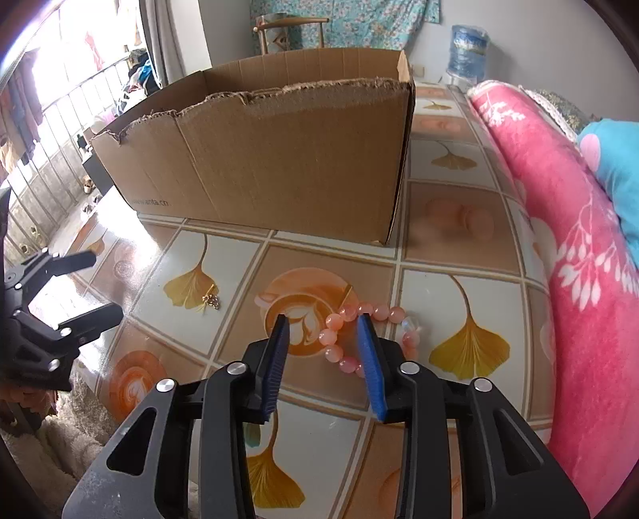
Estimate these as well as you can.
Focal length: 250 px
I need the actual distance from pixel 307,251 to pixel 140,293, not the on-screen one. A rough figure will do.
about 15 cm
Is the desk located at 458,256 farther from the camera than pixel 443,139? It may not be in the frame, in which case answer "not visible".
no
Say how far pixel 386,123 is from pixel 360,197. A rough figure will do.
about 5 cm
